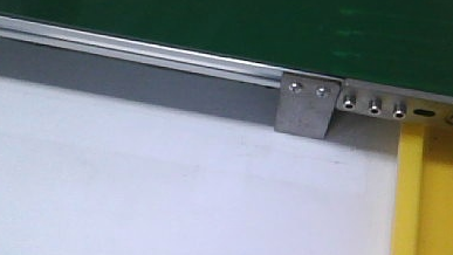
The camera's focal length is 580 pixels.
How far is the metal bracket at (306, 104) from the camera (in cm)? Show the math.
True size ≈ 3.2 cm
Edges: (279, 100), (333, 109)
Size in pixels = √((333 − 279)² + (109 − 100)²) = 55 px
Distance from the camera = focal length × true size ÷ size in pixels = 580 × 3.2 ÷ 55 = 33.7 cm
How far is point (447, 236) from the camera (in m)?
0.352
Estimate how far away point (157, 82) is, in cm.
39.0
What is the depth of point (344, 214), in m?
0.358
